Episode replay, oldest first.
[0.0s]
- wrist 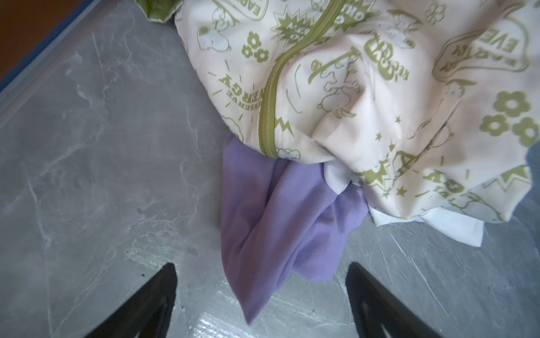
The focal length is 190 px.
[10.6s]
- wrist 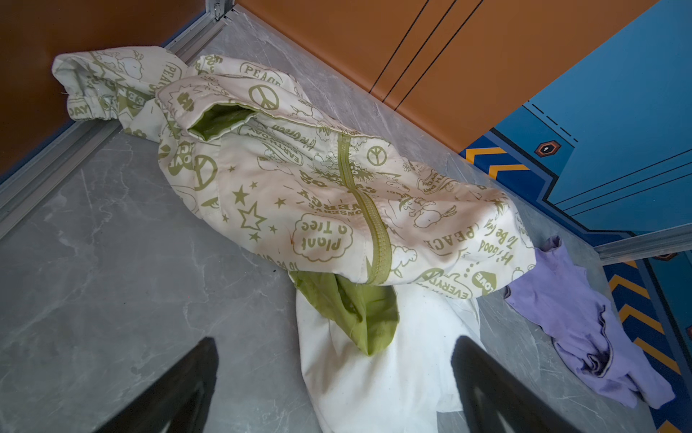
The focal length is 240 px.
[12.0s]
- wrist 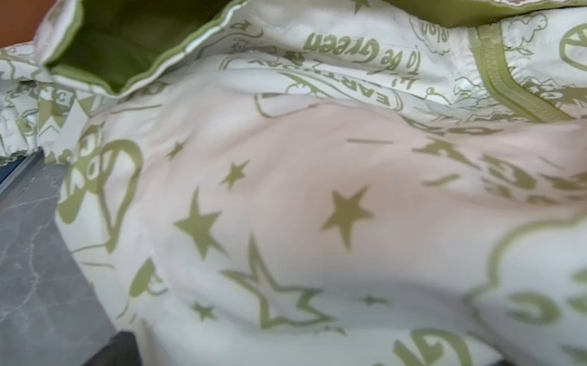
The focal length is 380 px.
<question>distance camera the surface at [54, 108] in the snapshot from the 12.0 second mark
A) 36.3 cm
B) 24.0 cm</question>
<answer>B</answer>
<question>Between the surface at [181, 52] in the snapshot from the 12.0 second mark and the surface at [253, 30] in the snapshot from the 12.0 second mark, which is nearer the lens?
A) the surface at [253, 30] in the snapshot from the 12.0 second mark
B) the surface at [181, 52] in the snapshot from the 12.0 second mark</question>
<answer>B</answer>
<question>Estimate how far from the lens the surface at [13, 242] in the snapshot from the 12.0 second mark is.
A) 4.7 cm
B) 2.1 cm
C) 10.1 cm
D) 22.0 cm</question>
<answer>D</answer>
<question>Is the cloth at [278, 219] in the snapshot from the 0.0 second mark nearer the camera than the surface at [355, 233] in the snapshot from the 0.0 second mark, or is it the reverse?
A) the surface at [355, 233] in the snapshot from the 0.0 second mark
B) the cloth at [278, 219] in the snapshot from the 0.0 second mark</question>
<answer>B</answer>
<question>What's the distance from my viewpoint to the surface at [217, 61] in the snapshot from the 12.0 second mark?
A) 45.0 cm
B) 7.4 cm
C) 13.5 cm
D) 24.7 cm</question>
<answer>C</answer>
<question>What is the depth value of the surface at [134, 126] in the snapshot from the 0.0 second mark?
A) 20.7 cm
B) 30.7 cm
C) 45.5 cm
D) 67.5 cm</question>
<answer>A</answer>
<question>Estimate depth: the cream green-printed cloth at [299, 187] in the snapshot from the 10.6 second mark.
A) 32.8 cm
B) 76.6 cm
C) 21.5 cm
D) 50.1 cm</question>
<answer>C</answer>
